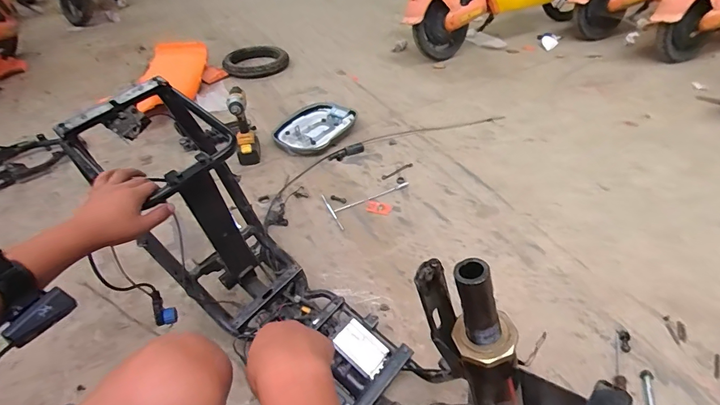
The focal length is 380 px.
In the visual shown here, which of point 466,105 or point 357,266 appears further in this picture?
point 466,105

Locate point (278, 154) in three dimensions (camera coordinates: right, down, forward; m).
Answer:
(-0.309, -0.182, 1.457)

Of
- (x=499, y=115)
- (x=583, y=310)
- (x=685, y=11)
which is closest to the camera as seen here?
(x=583, y=310)

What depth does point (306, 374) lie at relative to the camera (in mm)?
315

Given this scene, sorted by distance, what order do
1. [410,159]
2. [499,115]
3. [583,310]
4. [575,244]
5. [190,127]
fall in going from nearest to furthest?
1. [190,127]
2. [583,310]
3. [575,244]
4. [410,159]
5. [499,115]

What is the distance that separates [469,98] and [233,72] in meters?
1.139

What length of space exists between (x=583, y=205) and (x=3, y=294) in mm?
1342

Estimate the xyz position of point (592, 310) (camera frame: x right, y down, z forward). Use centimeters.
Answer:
(56.0, 26.0, 92.3)

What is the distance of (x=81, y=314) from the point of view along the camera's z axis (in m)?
0.935

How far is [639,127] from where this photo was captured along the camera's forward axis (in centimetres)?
153.9

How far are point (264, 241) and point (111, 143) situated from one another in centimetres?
92.0

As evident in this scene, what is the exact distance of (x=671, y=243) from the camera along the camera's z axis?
3.518 feet

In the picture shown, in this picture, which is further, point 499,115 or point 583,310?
point 499,115

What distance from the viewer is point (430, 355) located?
0.858 metres

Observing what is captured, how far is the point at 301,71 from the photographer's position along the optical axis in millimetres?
1940

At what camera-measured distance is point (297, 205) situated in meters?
1.224

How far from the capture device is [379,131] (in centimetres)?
158.1

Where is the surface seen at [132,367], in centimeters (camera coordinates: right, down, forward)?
(-20.0, 14.5, 33.8)

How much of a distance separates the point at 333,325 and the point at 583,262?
0.703 metres

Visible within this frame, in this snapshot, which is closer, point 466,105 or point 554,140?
point 554,140

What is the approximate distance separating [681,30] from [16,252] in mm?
2601

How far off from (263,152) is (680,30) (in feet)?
6.839

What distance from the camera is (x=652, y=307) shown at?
919 millimetres
